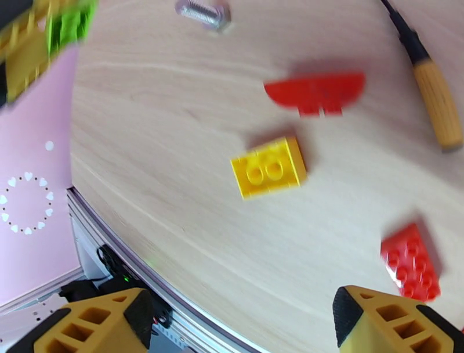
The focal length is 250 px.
Need depth of the screwdriver from the camera.
A: 5.7cm B: 3.3cm C: 9.9cm D: 1.9cm
C
Need depth of the yellow brick located at 269,168 from the camera.
A: 16.8cm B: 8.3cm C: 34.3cm D: 4.0cm
A
Need depth of the studded red brick located at 413,262 from the camera.
A: 7.1cm B: 12.6cm
B
how wide the yellow brick located at 269,168 is?
A: 5.6cm B: 9.6cm C: 3.2cm
C
Let me know the length of the yellow brick located at 269,168.
A: 2.7cm B: 0.7cm C: 1.4cm D: 5.1cm
D
